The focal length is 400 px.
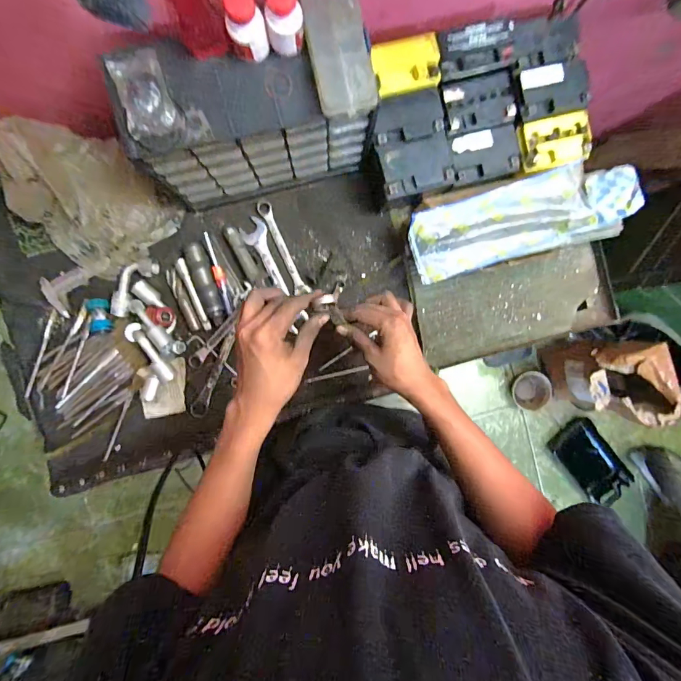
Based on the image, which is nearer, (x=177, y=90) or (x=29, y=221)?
(x=177, y=90)

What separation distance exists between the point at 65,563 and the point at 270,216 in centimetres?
146.2

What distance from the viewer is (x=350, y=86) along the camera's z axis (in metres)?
0.447

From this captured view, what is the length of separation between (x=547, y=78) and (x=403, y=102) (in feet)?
0.725

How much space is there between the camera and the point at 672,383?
1.009 meters

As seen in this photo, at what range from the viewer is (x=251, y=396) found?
0.430 m

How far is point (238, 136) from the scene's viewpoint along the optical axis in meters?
0.474

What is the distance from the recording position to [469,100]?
1.897 feet

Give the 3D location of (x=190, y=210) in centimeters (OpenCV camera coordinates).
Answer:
(-24.0, -21.0, 65.8)

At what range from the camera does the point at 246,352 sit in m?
0.421

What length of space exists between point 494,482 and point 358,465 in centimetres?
15.8

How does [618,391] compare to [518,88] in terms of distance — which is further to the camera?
[618,391]

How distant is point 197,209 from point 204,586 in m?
0.534

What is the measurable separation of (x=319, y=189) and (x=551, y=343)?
1.109 metres

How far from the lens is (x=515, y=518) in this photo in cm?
41.8

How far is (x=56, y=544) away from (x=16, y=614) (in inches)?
9.04

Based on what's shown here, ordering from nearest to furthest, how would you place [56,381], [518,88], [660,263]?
[518,88] < [56,381] < [660,263]

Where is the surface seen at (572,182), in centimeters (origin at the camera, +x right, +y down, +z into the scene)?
(34.8, -23.7, 57.9)

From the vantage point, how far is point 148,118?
44.9cm

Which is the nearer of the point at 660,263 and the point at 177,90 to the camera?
the point at 177,90

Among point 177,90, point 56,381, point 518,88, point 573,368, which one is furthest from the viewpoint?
point 573,368

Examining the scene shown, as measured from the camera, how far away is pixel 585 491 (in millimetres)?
1394

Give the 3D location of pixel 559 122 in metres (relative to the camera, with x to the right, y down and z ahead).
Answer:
(0.342, -0.339, 0.602)
